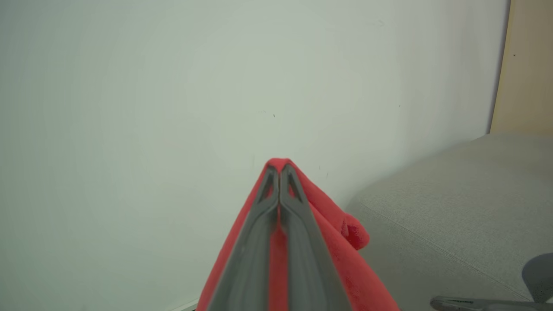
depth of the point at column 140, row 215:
51cm
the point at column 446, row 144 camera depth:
107cm
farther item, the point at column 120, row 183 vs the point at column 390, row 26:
the point at column 390, row 26
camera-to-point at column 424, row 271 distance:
44cm
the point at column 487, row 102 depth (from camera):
118cm
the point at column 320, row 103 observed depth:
66cm
